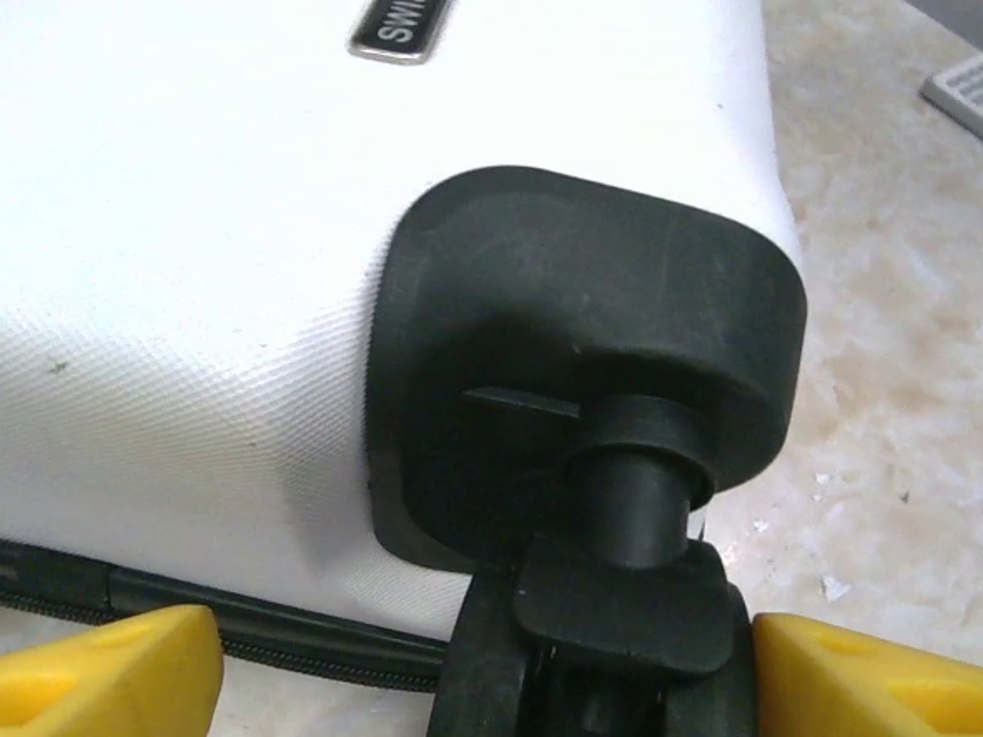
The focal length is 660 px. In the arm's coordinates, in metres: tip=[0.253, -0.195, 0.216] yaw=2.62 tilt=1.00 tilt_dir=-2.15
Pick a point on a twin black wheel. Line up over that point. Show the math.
Twin black wheel: at (592, 707)
Where the gripper would land: (478, 643)
Error right in the picture ≈ 0.014 m
Error up in the picture ≈ -0.009 m
Picture right, in the arm's axes = (cos(yaw), sin(yaw)) = (cos(2.62), sin(2.62)) = (-0.867, 0.498)
Picture up, in the arm's axes = (-sin(yaw), cos(yaw)) = (-0.498, -0.867)
Move = error right × picture right + error up × picture up = 0.014 × (-0.867, 0.498) + (-0.009) × (-0.498, -0.867) = (-0.008, 0.015) m
New position = tip + move = (0.253, -0.195) + (-0.008, 0.015) = (0.245, -0.180) m
Length of the move = √((-0.008)² + 0.015²) = 0.017 m
Already lined up (within 0.02 m)? 0.017 < 0.02, so yes
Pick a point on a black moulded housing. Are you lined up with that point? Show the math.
Black moulded housing: at (616, 316)
Where the gripper would land: (478, 643)
Error right in the picture ≈ 0.018 m
Error up in the picture ≈ 0.041 m
Picture right, in the arm's axes = (cos(yaw), sin(yaw)) = (cos(2.62), sin(2.62)) = (-0.867, 0.498)
Picture up, in the arm's axes = (-sin(yaw), cos(yaw)) = (-0.498, -0.867)
Move = error right × picture right + error up × picture up = 0.018 × (-0.867, 0.498) + 0.041 × (-0.498, -0.867) = (-0.036, -0.027) m
New position = tip + move = (0.253, -0.195) + (-0.036, -0.027) = (0.217, -0.222) m
Length of the move = √((-0.036)² + (-0.027)²) = 0.045 m
Lined up (within 0.02 m)? 0.045 ≥ 0.02, so no
